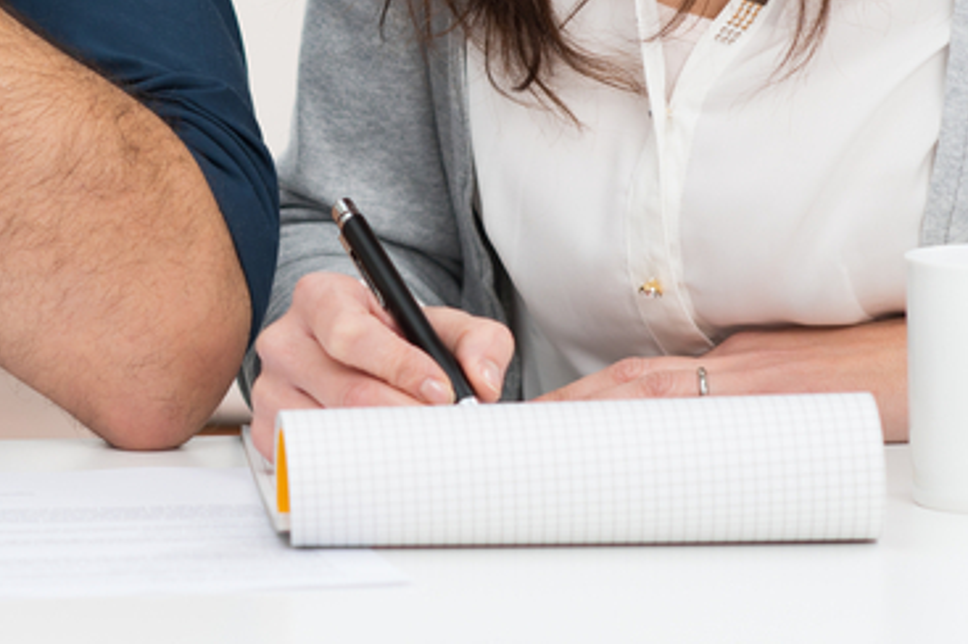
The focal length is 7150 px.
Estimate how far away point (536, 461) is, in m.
3.017
